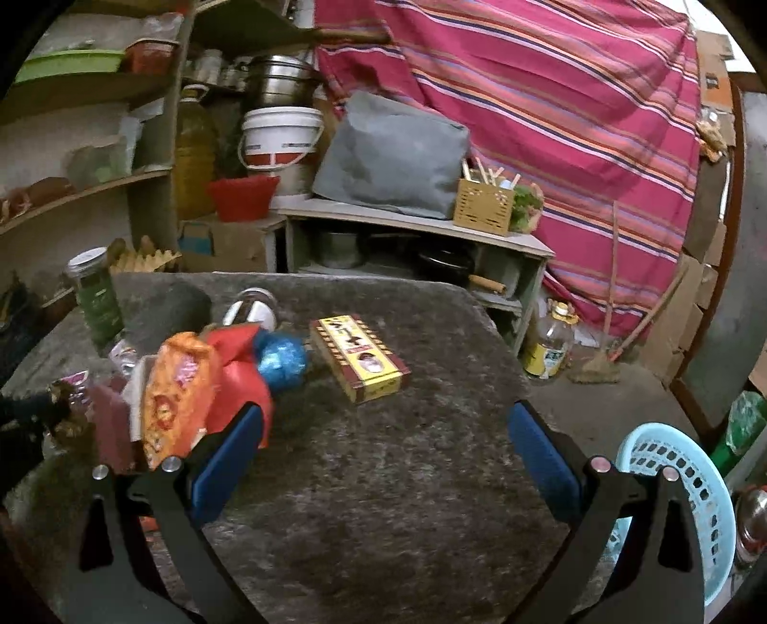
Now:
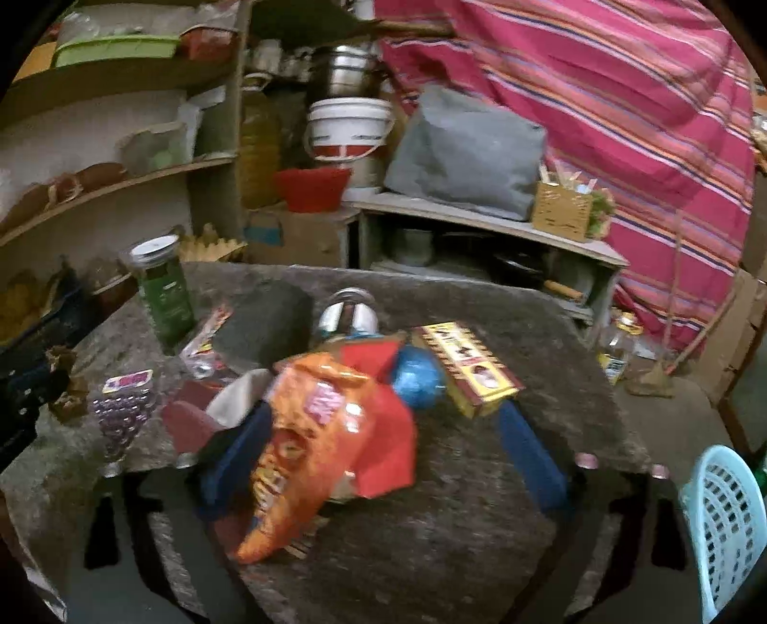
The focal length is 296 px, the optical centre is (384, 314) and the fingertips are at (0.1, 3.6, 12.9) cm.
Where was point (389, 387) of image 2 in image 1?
[253, 366]
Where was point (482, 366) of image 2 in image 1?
[369, 353]
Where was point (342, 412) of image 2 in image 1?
[197, 378]
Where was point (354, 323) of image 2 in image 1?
[248, 318]
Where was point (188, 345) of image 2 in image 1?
[116, 346]
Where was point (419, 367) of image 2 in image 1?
[281, 349]
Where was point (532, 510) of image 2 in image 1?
[414, 489]
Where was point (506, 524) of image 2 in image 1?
[385, 502]
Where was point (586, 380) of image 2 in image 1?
[489, 365]
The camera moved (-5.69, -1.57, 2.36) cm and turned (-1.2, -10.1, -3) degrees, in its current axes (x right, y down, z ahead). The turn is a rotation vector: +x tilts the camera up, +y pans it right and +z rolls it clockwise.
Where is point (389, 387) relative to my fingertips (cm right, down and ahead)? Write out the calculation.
In image 1: (253, 366)
Lens distortion: too large to triangulate
Depth by eye: about 16.4 cm
Right of the camera = (x - centre x) * depth / focal length = (389 - 384) * 16.4 / 296 = 0.3 cm
Down from the camera = (y - centre y) * depth / focal length = (387 - 314) * 16.4 / 296 = 4.0 cm
Offset = (right, down, depth) - fingertips = (0.3, 4.0, 16.4) - (0.1, 3.6, 12.9) = (0.2, 0.4, 3.5) cm
Between the fingers? no
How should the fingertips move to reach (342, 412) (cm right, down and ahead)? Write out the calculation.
In image 1: (197, 378)
Lens distortion: too large to triangulate
Depth by eye: about 12.1 cm
Right of the camera: about -1.8 cm
Down from the camera: about 4.2 cm
Offset = (right, down, depth) - fingertips = (-1.8, 4.2, 12.1) - (0.1, 3.6, 12.9) = (-1.9, 0.6, -0.8) cm
Between the fingers? yes
